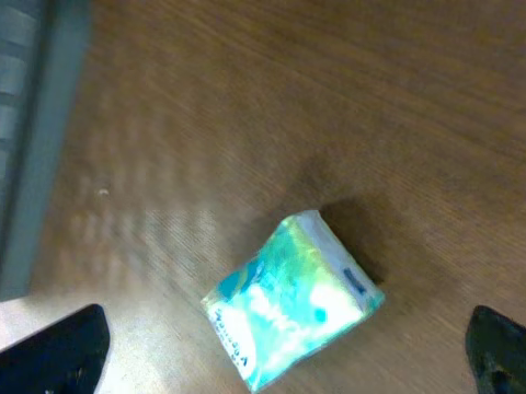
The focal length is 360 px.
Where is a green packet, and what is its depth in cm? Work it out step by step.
Position in the image: (301, 294)
Opposite edges: (257, 254), (320, 347)
Apparent size = √((320 - 257)² + (347 - 254)²) = 112 px
True size ≈ 4.6 cm
Distance from the camera = focal length · true size / apparent size = 360 · 4.6 / 112 = 14.8 cm
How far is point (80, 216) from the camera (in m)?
0.30
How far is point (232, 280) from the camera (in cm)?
16.7
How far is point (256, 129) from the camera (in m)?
0.19
